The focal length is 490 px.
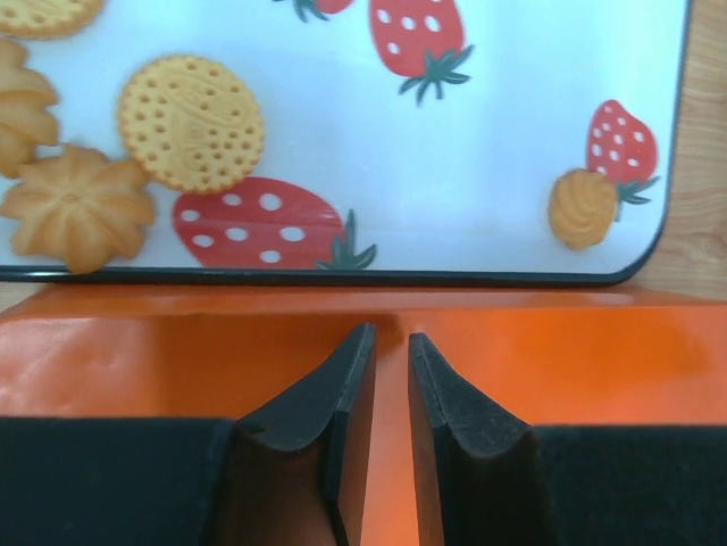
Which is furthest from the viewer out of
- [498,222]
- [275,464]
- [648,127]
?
[648,127]

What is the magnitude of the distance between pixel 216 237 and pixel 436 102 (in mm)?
113

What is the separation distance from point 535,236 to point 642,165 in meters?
0.085

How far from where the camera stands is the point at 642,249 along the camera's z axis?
0.880 feet

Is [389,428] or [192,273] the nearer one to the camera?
[389,428]

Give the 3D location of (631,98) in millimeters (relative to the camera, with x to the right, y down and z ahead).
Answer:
(148, -96, 262)

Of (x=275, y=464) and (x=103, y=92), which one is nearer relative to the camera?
(x=275, y=464)

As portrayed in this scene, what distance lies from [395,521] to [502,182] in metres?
0.159

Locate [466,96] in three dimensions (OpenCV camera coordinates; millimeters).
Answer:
(48, -82, 225)

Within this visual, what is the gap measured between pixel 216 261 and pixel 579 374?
14.8 cm

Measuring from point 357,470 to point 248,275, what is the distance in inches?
3.94

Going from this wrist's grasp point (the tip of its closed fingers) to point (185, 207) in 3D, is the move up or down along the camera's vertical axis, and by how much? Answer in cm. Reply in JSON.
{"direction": "up", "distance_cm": 4.4}

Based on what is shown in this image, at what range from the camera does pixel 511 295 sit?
204 millimetres

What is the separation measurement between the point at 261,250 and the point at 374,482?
0.096 meters

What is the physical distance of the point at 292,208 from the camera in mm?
199

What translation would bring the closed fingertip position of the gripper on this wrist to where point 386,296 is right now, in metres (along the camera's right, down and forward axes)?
(0.001, -0.012, 0.022)

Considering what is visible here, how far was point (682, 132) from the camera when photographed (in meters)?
0.289

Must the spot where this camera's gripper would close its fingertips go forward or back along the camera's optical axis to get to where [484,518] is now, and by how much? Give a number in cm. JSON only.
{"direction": "back", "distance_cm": 10.1}

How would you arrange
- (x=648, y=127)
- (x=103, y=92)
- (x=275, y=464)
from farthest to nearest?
(x=648, y=127), (x=103, y=92), (x=275, y=464)

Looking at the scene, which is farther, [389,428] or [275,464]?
[389,428]

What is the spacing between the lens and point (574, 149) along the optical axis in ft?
0.828

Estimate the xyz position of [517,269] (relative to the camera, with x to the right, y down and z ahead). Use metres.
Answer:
(0.079, -0.002, 0.246)

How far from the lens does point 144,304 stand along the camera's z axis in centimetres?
14.6

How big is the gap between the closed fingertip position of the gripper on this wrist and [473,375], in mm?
42

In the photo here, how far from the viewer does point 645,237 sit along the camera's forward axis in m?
0.270

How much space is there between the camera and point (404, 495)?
16.5 centimetres

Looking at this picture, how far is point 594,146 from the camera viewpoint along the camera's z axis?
0.257m
